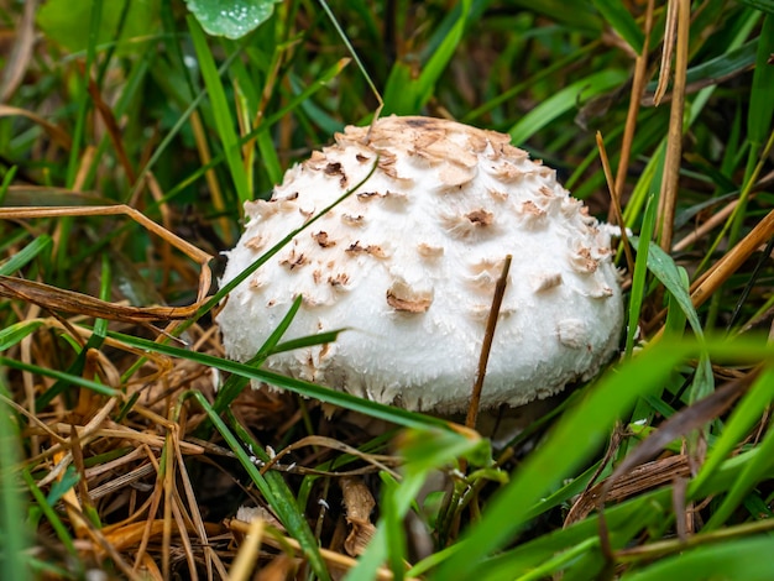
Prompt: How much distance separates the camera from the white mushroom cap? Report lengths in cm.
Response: 25.9 centimetres

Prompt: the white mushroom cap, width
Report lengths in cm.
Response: 9.2 centimetres

